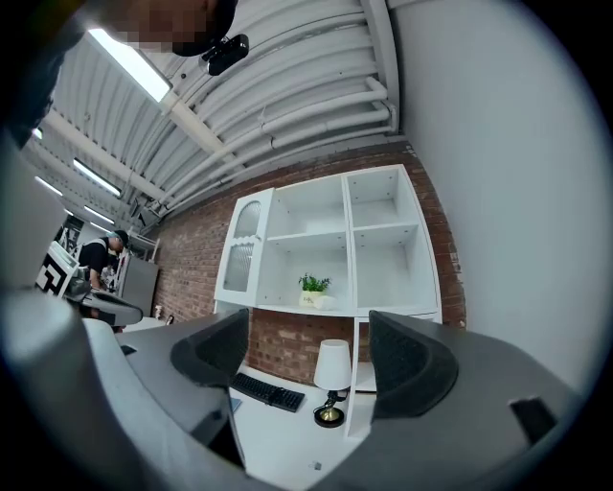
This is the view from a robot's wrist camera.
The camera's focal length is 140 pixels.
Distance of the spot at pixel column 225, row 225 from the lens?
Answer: Roughly 55.6 inches.
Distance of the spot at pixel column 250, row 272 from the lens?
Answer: The camera is 25.5 inches from the spot at pixel column 250, row 272.
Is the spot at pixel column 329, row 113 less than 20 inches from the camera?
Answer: No.
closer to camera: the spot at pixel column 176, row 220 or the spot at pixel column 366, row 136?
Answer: Closer: the spot at pixel column 366, row 136
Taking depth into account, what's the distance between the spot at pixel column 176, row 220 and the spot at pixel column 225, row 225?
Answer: Looks like 71.7 inches.
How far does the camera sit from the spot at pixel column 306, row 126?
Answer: Estimated at 41.2 inches.
